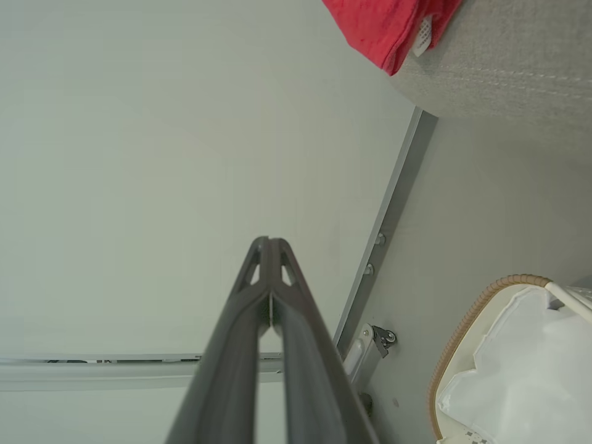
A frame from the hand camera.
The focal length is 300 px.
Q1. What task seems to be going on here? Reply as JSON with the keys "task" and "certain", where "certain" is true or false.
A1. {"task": "possibly picking up cloth items and putting them in a basket", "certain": false}

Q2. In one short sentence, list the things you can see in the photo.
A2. There is a red cloth with a white tag on a grey fabric surface, a pale rimmed basket with a white lining, a grey floor, a large pale panel with metal edging, and a grey gripper.

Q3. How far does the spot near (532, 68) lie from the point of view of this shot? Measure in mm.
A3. 172mm.

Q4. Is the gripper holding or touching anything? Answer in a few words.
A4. No, nothing.

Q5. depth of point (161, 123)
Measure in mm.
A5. 563mm.

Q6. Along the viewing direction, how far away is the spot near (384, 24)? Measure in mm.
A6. 211mm.

